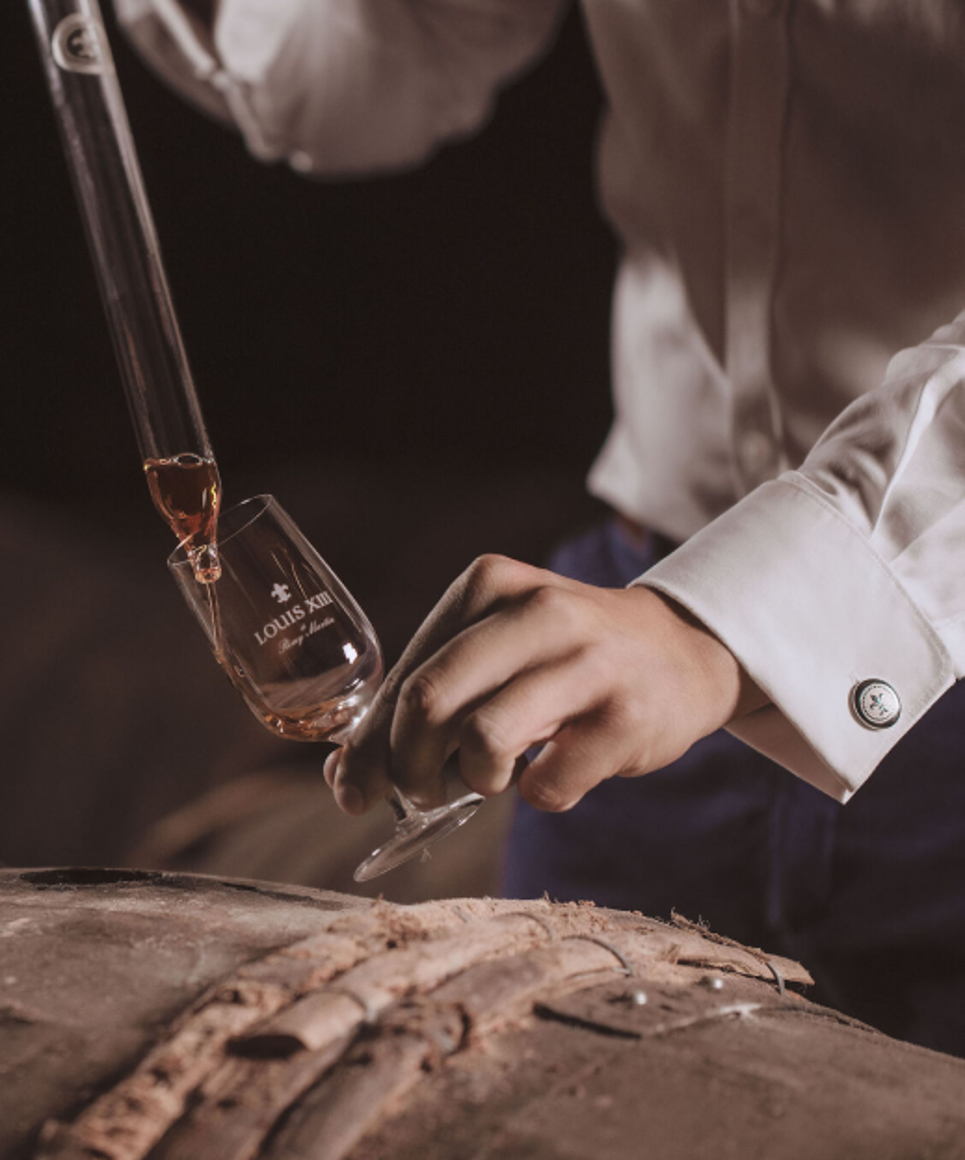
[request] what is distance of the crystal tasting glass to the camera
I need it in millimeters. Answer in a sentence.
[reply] The crystal tasting glass is at a depth of 675 mm.
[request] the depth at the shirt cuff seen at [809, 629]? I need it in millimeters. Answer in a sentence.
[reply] The distance from the camera to the shirt cuff seen at [809, 629] is 648 mm.
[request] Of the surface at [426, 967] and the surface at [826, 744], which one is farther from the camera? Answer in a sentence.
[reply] Seen from the camera, of the surface at [826, 744] and the surface at [426, 967] the further one is the surface at [826, 744].
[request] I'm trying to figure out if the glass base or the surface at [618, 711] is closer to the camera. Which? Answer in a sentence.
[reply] For the glass base versus the surface at [618, 711], closer to the camera is the surface at [618, 711].
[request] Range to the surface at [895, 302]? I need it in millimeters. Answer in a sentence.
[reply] From where the picture was taken, the surface at [895, 302] is about 774 mm away.
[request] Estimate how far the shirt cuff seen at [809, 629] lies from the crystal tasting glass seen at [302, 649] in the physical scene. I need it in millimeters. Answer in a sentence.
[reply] Between the crystal tasting glass seen at [302, 649] and the shirt cuff seen at [809, 629], the distance is 195 mm.
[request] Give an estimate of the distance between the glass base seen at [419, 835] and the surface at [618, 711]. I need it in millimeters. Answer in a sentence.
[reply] The 3D distance between the glass base seen at [419, 835] and the surface at [618, 711] comes to 129 mm.
